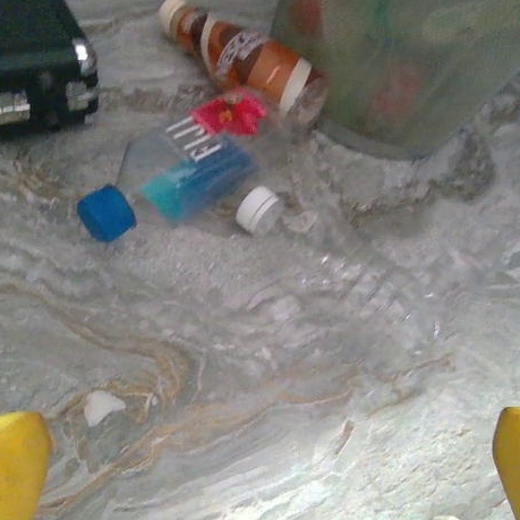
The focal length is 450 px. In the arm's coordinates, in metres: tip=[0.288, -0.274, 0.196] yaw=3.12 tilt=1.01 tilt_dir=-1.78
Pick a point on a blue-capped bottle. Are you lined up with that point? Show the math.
Blue-capped bottle: at (184, 182)
Going straight down, the gripper lands at: (174, 494)
Error right in the picture: about -0.018 m, ignoring height (the point only appears right of the landing spot because of the viewpoint)
Error up in the picture: about 0.176 m
Picture right, in the arm's axes = (cos(yaw), sin(yaw)) = (cos(3.12), sin(3.12)) = (-1.000, 0.022)
Picture up, in the arm's axes = (-sin(yaw), cos(yaw)) = (-0.022, -1.000)
Move = error right * picture right + error up * picture up = -0.018 * (-1.000, 0.022) + 0.176 * (-0.022, -1.000) = (0.014, -0.176) m
New position = tip + move = (0.288, -0.274) + (0.014, -0.176) = (0.302, -0.450) m
Length of the move = sqrt(0.014^2 + (-0.176)^2) = 0.177 m
Lined up (within 0.02 m)? 0.177 >= 0.02, so no
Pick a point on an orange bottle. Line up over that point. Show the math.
Orange bottle: at (246, 64)
Going straight down, the gripper lands at: (174, 494)
Error right in the picture: about 0.017 m
Error up in the picture: about 0.295 m
Picture right, in the arm's axes = (cos(yaw), sin(yaw)) = (cos(3.12), sin(3.12)) = (-1.000, 0.022)
Picture up, in the arm's axes = (-sin(yaw), cos(yaw)) = (-0.022, -1.000)
Move = error right * picture right + error up * picture up = 0.017 * (-1.000, 0.022) + 0.295 * (-0.022, -1.000) = (-0.023, -0.295) m
New position = tip + move = (0.288, -0.274) + (-0.023, -0.295) = (0.265, -0.569) m
Length of the move = sqrt((-0.023)^2 + (-0.295)^2) = 0.296 m
Already lined up (within 0.02 m)? 0.296 >= 0.02, so no
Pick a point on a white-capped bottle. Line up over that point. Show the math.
White-capped bottle: at (260, 210)
Going straight down, the gripper lands at: (174, 494)
Error right in the picture: about 0.036 m
Error up in the picture: about 0.176 m
Picture right, in the arm's axes = (cos(yaw), sin(yaw)) = (cos(3.12), sin(3.12)) = (-1.000, 0.022)
Picture up, in the arm's axes = (-sin(yaw), cos(yaw)) = (-0.022, -1.000)
Move = error right * picture right + error up * picture up = 0.036 * (-1.000, 0.022) + 0.176 * (-0.022, -1.000) = (-0.040, -0.175) m
New position = tip + move = (0.288, -0.274) + (-0.040, -0.175) = (0.248, -0.449) m
Length of the move = sqrt((-0.040)^2 + (-0.175)^2) = 0.180 m
Already lined up (within 0.02 m)? 0.180 >= 0.02, so no
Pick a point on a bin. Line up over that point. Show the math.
Bin: at (427, 64)
Going straight down, the gripper lands at: (174, 494)
Error right in the picture: about 0.145 m
Error up in the picture: about 0.283 m
Picture right, in the arm's axes = (cos(yaw), sin(yaw)) = (cos(3.12), sin(3.12)) = (-1.000, 0.022)
Picture up, in the arm's axes = (-sin(yaw), cos(yaw)) = (-0.022, -1.000)
Move = error right * picture right + error up * picture up = 0.145 * (-1.000, 0.022) + 0.283 * (-0.022, -1.000) = (-0.151, -0.280) m
New position = tip + move = (0.288, -0.274) + (-0.151, -0.280) = (0.137, -0.554) m
Length of the move = sqrt((-0.151)^2 + (-0.280)^2) = 0.318 m
Already lined up (within 0.02 m)? 0.318 >= 0.02, so no
